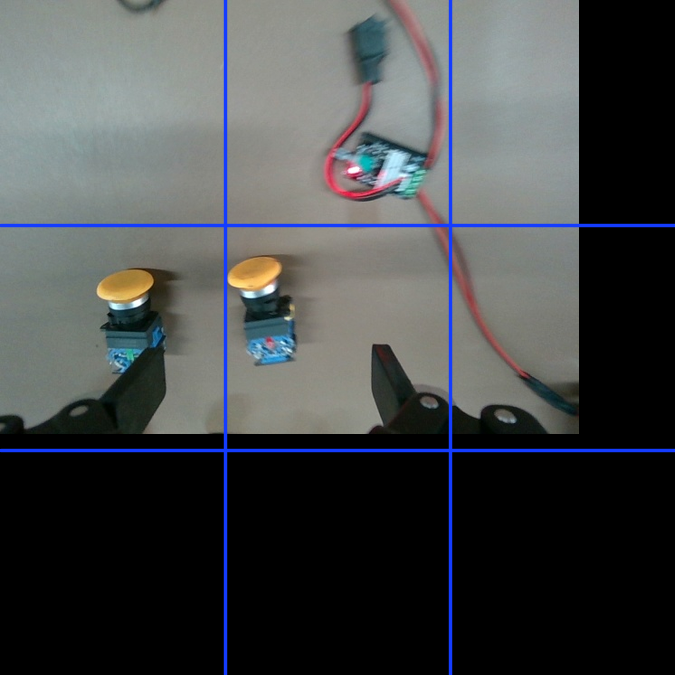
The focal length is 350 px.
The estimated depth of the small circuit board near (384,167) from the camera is 244 mm.
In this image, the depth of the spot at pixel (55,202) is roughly 268 mm.
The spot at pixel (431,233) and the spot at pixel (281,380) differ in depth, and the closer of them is the spot at pixel (431,233).
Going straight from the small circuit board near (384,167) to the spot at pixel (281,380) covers 202 mm.
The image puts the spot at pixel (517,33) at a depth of 228 mm.
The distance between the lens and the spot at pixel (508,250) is 268 mm.
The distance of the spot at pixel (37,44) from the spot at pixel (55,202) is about 111 mm.
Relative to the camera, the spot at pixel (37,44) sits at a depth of 238 mm.
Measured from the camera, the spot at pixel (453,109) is 242 mm away.
